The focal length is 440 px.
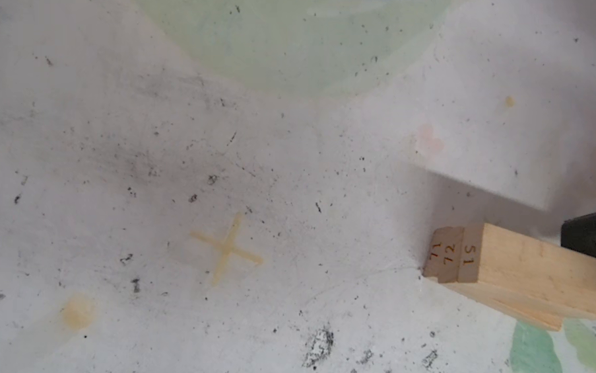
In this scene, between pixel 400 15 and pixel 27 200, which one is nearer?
pixel 27 200

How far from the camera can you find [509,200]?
9.57 inches

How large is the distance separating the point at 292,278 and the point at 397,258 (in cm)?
5.5

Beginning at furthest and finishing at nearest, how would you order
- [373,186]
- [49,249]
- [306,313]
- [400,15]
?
1. [400,15]
2. [373,186]
3. [306,313]
4. [49,249]

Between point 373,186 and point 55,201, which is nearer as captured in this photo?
point 55,201

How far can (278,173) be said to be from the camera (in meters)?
0.211

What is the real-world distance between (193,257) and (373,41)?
0.456ft

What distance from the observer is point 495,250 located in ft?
0.604

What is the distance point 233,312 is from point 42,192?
3.54 inches

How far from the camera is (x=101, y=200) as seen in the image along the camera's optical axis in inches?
7.44

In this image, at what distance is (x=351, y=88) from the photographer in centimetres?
23.0

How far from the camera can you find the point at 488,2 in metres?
0.265

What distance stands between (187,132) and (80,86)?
0.152ft

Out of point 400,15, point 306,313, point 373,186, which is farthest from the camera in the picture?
point 400,15

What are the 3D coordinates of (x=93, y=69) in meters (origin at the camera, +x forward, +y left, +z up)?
(0.199, 0.088, 0.046)

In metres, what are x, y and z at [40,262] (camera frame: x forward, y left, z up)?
(0.179, 0.102, -0.029)

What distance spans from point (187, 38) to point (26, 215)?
0.099 metres

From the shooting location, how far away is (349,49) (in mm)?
234

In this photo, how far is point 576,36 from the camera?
0.916ft

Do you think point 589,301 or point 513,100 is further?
point 513,100

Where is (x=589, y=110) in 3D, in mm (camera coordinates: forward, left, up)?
(271, -179, 43)

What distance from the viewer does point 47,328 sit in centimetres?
17.5

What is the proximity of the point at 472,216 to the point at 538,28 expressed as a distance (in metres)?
0.123
